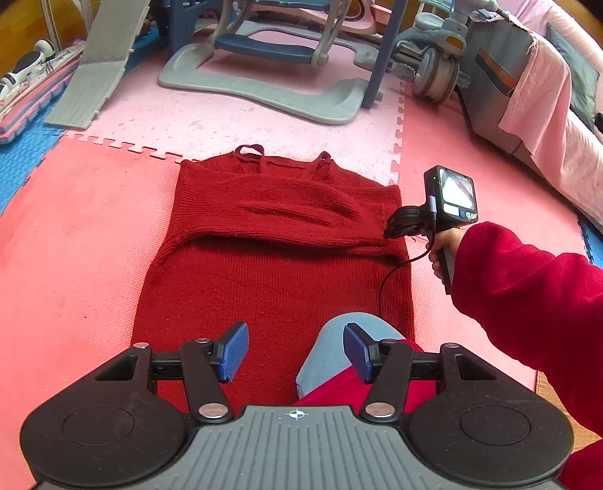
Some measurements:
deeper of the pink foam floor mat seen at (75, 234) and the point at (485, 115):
The point at (485, 115)
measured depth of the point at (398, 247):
529 millimeters
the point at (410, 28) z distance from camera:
925 millimeters
